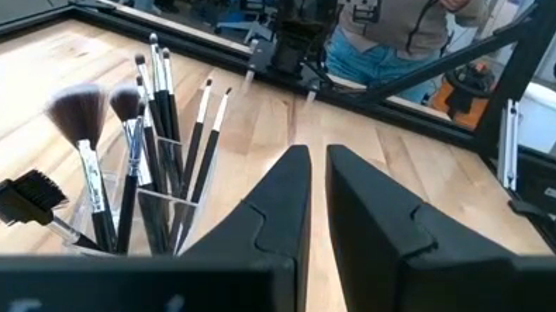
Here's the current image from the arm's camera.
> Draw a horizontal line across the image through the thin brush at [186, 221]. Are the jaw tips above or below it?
above
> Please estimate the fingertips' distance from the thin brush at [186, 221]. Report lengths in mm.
210 mm
